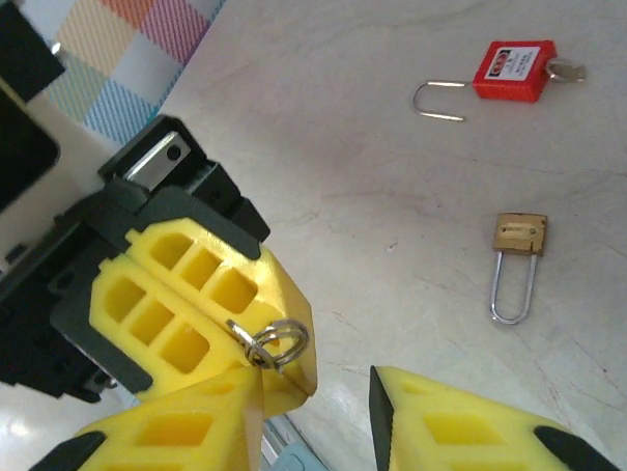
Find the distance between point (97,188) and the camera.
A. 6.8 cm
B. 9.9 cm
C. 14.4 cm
C

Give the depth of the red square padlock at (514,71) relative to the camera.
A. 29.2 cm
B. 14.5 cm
A

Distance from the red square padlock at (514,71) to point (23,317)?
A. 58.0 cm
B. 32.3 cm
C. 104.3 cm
B

